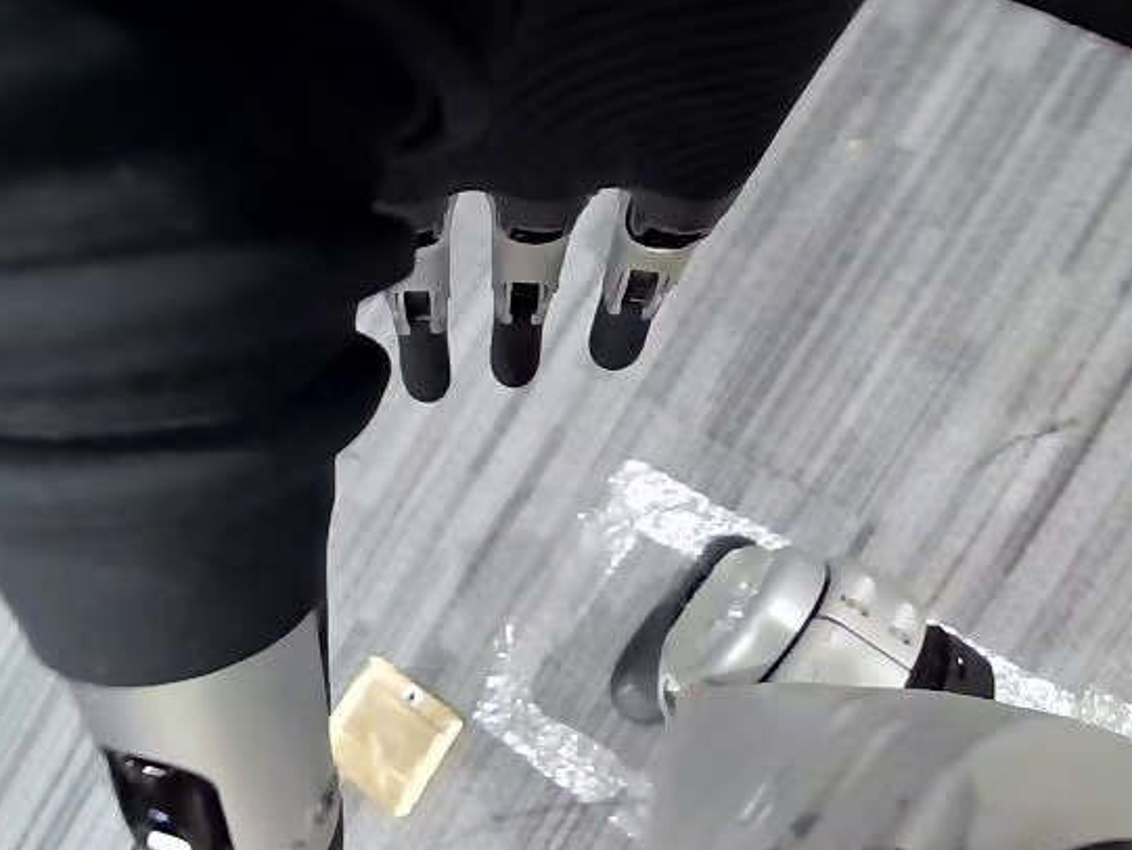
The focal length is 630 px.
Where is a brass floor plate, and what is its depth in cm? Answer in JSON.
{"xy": [396, 733], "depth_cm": 57.2}
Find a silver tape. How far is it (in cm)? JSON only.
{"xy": [674, 505], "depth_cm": 57.9}
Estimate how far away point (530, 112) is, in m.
0.06
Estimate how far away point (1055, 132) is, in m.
0.57
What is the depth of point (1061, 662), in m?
0.51
